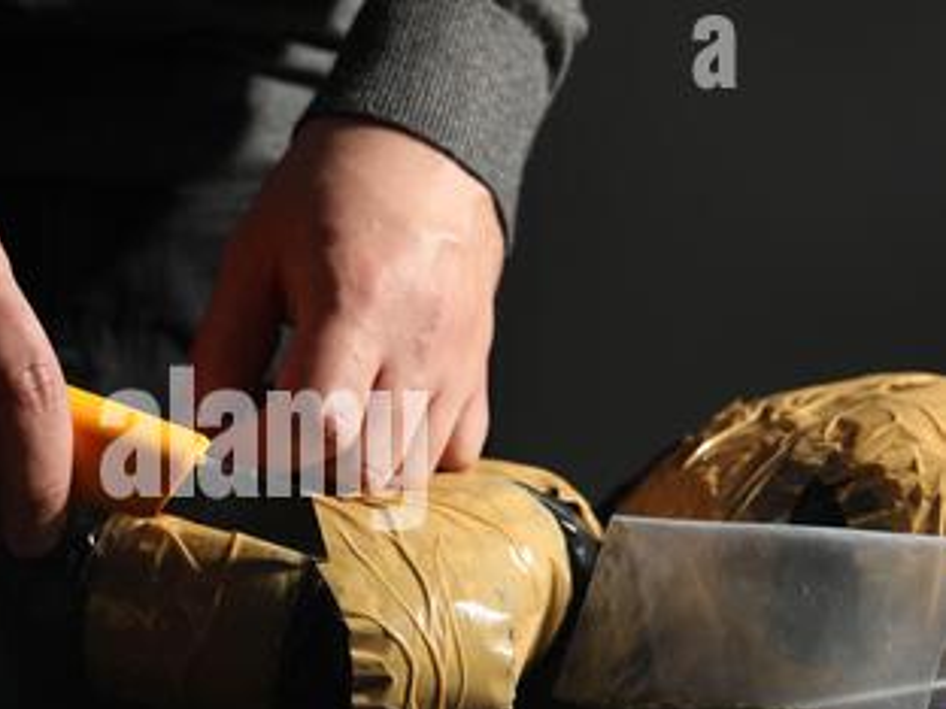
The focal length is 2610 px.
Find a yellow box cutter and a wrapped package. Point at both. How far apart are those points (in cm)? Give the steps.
Yellow box cutter: at (137, 443), depth ≈ 92.3 cm
Wrapped package: at (338, 619), depth ≈ 89.8 cm
Offset in the image plane ≈ 9.3 cm
Depth offset = 92.3 - 89.8 = 2.5 cm
Straight-line distance = sqrt(offset in the image plane^2 + depth offset^2) = sqrt(9.3^2 + 2.5^2) = 9.6 cm
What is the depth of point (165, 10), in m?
1.140
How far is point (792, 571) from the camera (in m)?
0.927
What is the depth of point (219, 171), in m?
1.203
